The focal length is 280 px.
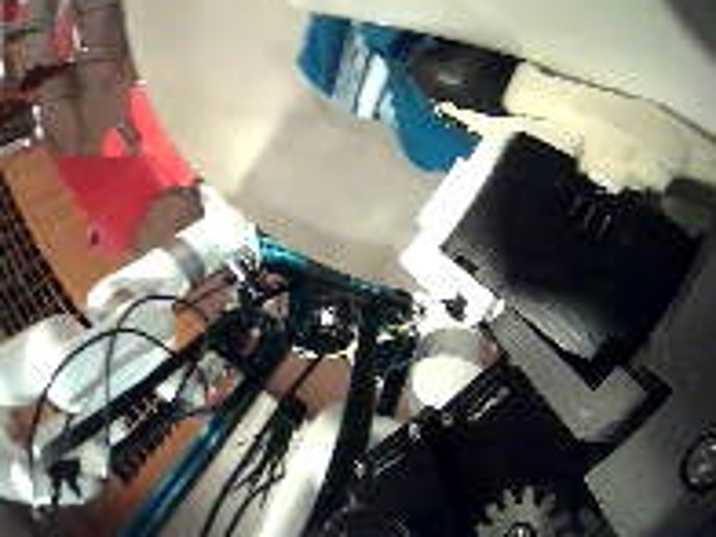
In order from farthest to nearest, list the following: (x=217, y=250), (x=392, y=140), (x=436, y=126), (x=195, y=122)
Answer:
(x=217, y=250)
(x=195, y=122)
(x=392, y=140)
(x=436, y=126)

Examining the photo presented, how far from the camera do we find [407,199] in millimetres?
300

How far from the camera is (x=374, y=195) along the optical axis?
0.312 metres

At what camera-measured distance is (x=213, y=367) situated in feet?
1.842

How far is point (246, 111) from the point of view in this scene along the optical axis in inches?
11.96

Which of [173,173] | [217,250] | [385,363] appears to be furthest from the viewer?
[173,173]

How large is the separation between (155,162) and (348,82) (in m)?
1.148

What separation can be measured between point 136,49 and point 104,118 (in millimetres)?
2409

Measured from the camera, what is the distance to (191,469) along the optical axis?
0.470 m

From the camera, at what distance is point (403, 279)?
14.48 inches

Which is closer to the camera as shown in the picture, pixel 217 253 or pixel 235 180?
pixel 235 180

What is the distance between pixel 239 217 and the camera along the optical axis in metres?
0.522

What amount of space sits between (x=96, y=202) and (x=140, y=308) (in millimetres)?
865

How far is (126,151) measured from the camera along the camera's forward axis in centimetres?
96.3

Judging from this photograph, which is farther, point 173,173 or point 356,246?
point 173,173

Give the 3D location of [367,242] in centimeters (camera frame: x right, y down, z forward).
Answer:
(1.2, -3.2, 35.5)

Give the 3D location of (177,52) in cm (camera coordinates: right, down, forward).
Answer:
(-26.4, -30.8, 28.1)

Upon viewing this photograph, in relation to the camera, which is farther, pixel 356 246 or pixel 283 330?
pixel 283 330

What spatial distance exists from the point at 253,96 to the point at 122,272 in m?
0.332

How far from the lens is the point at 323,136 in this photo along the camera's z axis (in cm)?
29.1

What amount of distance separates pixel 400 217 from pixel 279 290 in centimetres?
31.9

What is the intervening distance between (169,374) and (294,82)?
0.380m

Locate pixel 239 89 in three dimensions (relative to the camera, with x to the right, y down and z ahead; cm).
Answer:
(-15.0, -22.3, 28.8)
